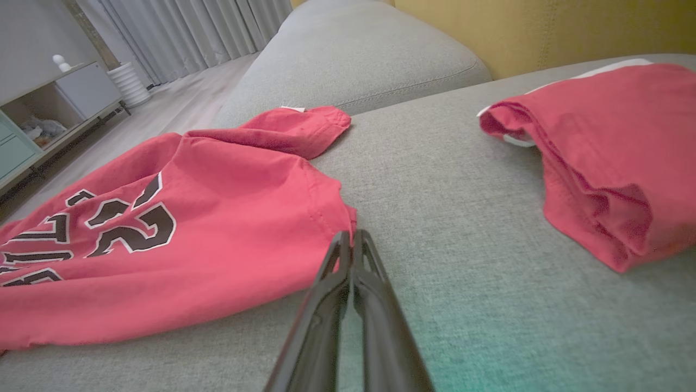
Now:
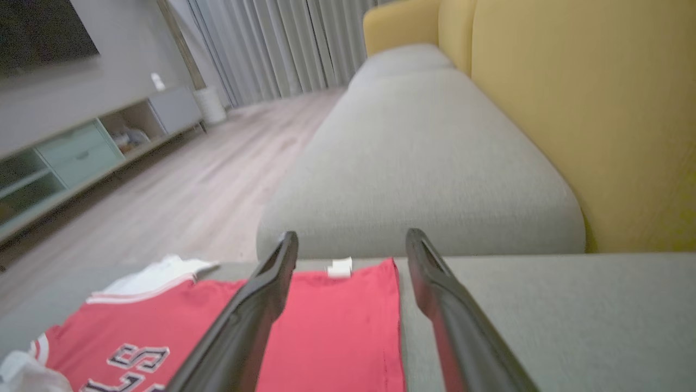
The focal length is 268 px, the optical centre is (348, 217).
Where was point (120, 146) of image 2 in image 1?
[34, 138]
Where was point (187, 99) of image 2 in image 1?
[100, 77]
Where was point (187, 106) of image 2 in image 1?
[103, 85]
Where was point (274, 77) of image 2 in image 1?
[195, 45]
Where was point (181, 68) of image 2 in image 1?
[86, 46]
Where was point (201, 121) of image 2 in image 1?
[122, 103]
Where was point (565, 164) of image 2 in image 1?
[475, 42]
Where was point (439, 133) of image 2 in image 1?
[366, 37]
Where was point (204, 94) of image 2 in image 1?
[119, 73]
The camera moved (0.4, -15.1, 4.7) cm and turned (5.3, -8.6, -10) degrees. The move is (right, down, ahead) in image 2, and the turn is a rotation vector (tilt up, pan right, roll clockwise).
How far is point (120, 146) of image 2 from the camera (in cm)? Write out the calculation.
Same point in image 1: (34, 138)
Lens distortion: too large to triangulate
Depth ≈ 201.8 cm
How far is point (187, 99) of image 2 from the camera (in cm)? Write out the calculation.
Same point in image 1: (100, 77)
Lens distortion: too large to triangulate
Depth ≈ 246.5 cm
